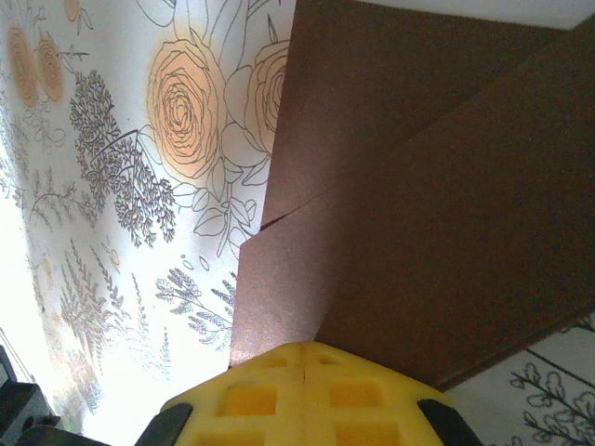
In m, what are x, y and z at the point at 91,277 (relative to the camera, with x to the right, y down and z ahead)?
(-0.112, 0.029, 0.193)

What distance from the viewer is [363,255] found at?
7.5 cm

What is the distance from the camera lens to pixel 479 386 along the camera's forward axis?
6.6 centimetres

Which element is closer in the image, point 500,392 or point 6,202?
point 500,392

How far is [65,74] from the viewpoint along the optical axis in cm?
15.4

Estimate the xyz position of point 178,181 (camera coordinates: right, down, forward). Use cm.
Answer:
(-3.9, -1.3, 11.5)

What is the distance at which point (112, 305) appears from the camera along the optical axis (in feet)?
0.594

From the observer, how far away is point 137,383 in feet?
0.605

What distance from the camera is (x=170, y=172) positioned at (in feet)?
0.383

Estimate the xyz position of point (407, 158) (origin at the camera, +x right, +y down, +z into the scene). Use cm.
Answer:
(1.9, -1.1, 6.4)

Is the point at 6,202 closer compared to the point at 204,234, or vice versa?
the point at 204,234

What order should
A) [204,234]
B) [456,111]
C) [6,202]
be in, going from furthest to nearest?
[6,202], [204,234], [456,111]

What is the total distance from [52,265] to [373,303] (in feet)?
0.803

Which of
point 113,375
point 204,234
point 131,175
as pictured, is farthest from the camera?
point 113,375

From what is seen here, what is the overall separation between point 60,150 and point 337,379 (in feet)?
0.590

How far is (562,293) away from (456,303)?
16 millimetres

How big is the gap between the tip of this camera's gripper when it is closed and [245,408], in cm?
2.4

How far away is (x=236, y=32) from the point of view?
0.084m

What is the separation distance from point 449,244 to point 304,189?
3.3 cm

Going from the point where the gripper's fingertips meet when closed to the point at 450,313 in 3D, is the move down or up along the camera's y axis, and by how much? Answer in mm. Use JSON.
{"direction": "up", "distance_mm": 19}

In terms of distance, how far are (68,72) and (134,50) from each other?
59 millimetres

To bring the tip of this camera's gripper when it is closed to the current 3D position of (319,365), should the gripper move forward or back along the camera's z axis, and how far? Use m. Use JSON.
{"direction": "back", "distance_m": 0.017}

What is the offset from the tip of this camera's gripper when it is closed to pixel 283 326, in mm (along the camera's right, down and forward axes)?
(-6, -8, 2)

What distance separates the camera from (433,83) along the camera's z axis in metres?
0.059

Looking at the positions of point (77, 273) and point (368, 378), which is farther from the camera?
point (77, 273)

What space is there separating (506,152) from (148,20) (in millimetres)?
104

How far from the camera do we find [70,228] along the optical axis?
0.648 ft
